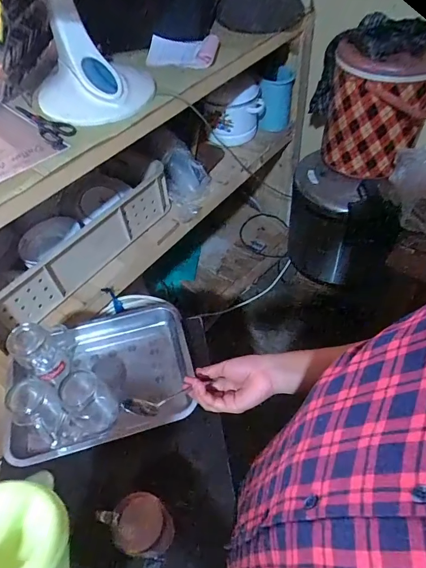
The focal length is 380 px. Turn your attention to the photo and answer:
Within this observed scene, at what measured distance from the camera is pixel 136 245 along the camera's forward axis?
105.5 cm

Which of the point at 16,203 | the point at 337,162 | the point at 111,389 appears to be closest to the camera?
the point at 16,203

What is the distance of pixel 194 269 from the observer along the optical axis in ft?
5.588

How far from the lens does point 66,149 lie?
760 mm

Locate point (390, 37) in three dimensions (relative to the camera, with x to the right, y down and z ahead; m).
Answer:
(0.472, -0.655, 1.022)

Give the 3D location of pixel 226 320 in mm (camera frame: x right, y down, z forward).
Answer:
(61, 170, 1752)

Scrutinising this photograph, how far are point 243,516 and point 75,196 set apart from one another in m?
0.903

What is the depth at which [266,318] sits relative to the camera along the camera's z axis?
176.7 cm

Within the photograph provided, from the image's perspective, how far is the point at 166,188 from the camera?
109.2 centimetres

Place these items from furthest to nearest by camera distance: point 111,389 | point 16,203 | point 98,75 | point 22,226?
1. point 22,226
2. point 98,75
3. point 111,389
4. point 16,203

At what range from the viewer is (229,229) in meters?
1.786

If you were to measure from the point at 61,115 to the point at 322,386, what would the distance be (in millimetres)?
782

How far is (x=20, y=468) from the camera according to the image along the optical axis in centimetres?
62.6

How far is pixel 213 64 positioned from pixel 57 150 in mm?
464

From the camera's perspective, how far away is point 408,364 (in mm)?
272

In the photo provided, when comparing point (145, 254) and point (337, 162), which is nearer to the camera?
point (145, 254)

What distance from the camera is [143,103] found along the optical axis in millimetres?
861

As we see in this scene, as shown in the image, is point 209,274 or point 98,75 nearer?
point 98,75

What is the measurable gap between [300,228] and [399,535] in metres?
1.034

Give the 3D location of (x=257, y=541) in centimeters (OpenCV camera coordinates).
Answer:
(3.8, 22.3, 32.2)

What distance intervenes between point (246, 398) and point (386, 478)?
27.4 cm

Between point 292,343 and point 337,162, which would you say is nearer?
point 337,162

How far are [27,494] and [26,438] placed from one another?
413 mm
